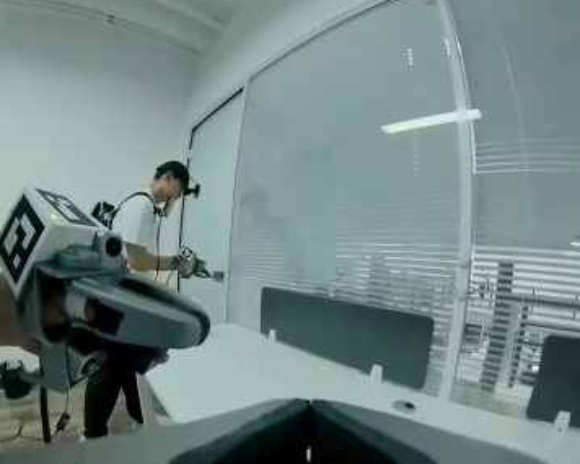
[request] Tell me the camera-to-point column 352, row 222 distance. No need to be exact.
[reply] ~0.89 m
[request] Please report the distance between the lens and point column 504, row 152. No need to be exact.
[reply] ~0.56 m
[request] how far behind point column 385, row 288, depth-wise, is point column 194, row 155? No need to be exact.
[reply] ~1.42 m
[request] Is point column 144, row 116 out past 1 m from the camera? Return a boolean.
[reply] True
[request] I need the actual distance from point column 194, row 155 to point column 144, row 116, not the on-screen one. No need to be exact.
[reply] ~0.72 m
